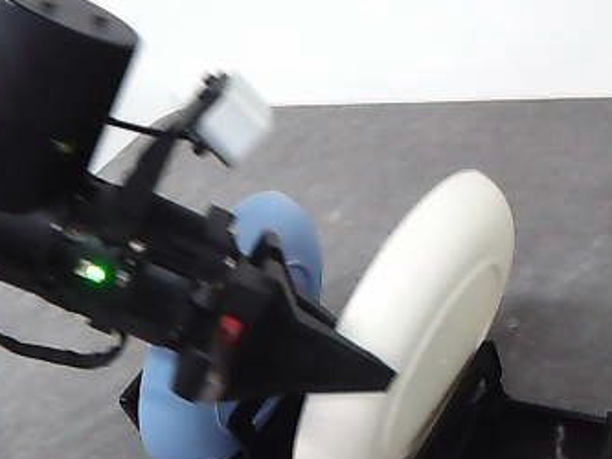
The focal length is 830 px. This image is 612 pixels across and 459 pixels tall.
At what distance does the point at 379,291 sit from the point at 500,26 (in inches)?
20.59

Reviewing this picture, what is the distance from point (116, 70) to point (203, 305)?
9.9cm

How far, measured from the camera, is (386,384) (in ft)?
1.171

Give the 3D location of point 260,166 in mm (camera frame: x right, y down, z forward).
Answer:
(-52, -72, 947)

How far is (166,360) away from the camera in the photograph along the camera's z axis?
463mm

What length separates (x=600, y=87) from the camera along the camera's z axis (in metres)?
0.801

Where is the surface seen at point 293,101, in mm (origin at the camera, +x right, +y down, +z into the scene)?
(-16, -155, 1025)

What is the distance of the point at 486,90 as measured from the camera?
0.871m

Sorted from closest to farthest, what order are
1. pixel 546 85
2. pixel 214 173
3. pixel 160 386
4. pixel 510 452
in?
pixel 160 386 < pixel 510 452 < pixel 546 85 < pixel 214 173

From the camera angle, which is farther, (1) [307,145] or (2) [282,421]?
(1) [307,145]

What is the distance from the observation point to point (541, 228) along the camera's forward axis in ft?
2.245

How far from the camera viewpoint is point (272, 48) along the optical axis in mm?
983

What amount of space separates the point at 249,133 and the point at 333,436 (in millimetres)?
140

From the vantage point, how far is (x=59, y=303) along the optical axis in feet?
1.147

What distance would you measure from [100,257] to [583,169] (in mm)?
506

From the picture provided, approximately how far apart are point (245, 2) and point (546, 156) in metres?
0.394

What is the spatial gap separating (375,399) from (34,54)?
198 millimetres

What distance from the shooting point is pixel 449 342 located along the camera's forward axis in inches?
15.39

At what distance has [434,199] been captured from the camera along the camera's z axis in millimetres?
395

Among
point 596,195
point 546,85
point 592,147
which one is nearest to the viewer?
point 596,195

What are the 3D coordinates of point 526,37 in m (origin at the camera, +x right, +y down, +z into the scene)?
(0.205, -0.178, 0.808)

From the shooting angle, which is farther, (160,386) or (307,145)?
(307,145)

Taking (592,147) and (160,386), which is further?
(592,147)
